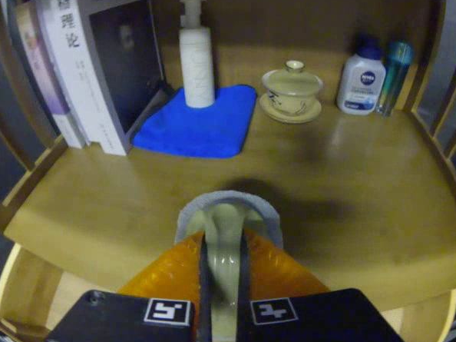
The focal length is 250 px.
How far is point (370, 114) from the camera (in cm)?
35.4
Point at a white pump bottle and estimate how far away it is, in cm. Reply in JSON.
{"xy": [194, 34], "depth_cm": 29.6}
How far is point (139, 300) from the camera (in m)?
0.062
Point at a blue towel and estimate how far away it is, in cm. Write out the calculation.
Location: (187, 132)
Opposite edges: (146, 121), (249, 121)
Apparent size = 249 - 146 = 103 px
True size ≈ 13.6 cm
Depth = focal length × true size / apparent size = 250 × 13.6 / 103 = 33.0 cm
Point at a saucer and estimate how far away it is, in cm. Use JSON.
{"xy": [307, 117], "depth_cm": 32.4}
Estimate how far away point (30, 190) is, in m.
0.236
